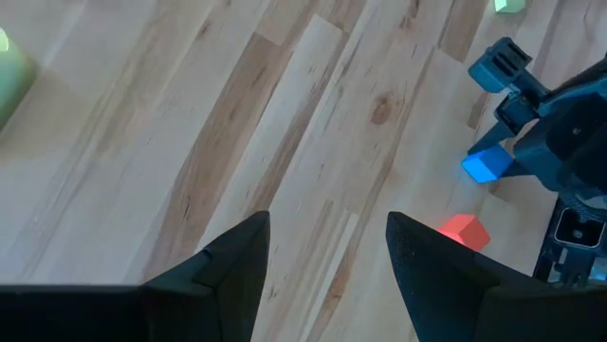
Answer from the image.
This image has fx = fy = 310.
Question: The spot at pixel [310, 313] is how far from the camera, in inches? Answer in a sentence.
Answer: The camera sees the spot at pixel [310, 313] at a depth of 11.6 in.

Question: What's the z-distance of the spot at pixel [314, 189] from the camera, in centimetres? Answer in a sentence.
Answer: The spot at pixel [314, 189] sits 30.1 cm from the camera.

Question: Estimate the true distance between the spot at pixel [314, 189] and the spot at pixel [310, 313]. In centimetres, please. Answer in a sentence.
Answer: The spot at pixel [310, 313] lies at a distance from the spot at pixel [314, 189] of about 11.8 cm.

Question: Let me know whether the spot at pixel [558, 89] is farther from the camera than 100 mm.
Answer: yes

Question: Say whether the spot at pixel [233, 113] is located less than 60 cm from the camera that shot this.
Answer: yes

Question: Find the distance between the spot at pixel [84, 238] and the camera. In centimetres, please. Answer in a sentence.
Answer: The range from the camera to the spot at pixel [84, 238] is 25.4 cm.

